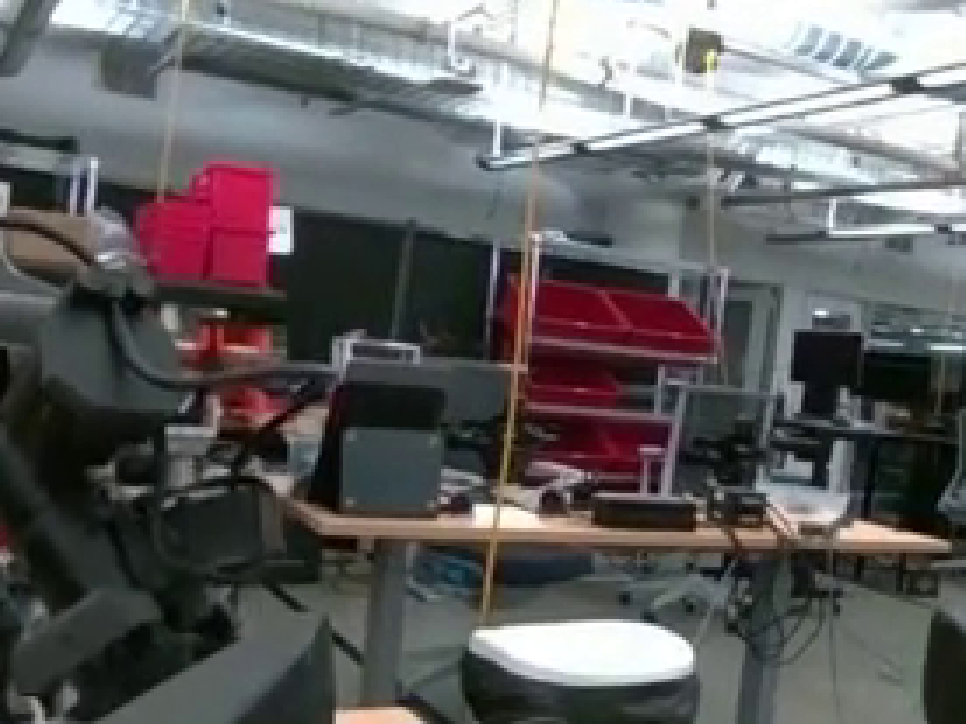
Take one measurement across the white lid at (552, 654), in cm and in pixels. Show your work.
Real span ≈ 43.4 cm
Edge pixels: (474, 654), (691, 654)
Span in the image = 691 - 474 = 217 px
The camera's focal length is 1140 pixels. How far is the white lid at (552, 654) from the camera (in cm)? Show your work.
Depth = focal length * real span / span in the image = 1140 * 43.4 / 217 = 228.0 cm
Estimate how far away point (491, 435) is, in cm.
294.4
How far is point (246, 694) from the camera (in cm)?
8.5
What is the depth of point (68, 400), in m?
0.47
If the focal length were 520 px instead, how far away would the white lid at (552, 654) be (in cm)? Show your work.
Depth = focal length * real span / span in the image = 520 * 43.4 / 217 = 104.0 cm
